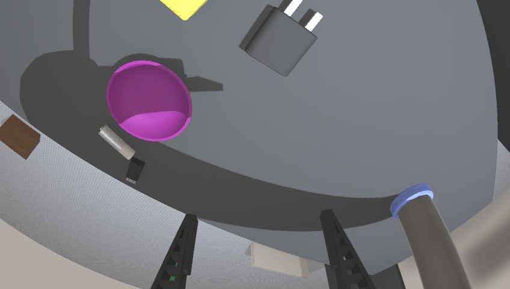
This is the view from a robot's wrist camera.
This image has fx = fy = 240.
[INFO] closest to claw, the plug @ (282, 39) or the plug @ (135, 170): The plug @ (282, 39)
[INFO] nearest to tool tip (point (11, 88) vs the battery): The battery
[INFO] fingertip-to-bowl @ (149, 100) distance: 17 cm
[INFO] point (343, 94) distance (gripper tips): 17 cm
[INFO] point (462, 12) lateral side relative to the gripper: Right
[INFO] lens-to-point (462, 12) distance: 16 cm
